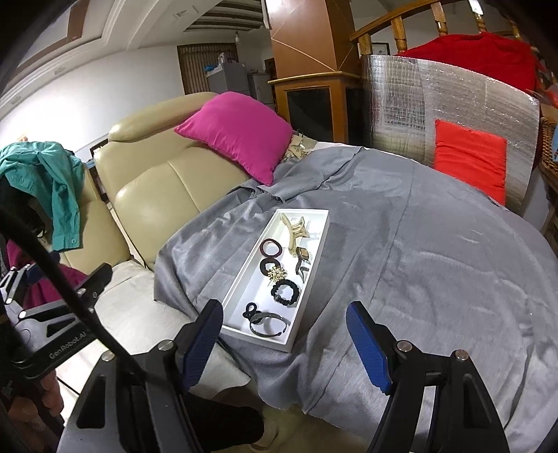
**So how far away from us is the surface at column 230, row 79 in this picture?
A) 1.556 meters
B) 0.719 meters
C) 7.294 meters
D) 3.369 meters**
D

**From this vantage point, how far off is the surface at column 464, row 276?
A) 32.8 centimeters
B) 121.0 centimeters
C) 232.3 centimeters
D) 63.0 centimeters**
A

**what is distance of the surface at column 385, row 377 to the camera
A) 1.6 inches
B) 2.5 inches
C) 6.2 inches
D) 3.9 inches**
B

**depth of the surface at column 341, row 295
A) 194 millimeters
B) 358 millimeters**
B

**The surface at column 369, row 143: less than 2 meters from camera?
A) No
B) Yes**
B

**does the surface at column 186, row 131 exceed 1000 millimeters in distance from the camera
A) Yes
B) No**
B

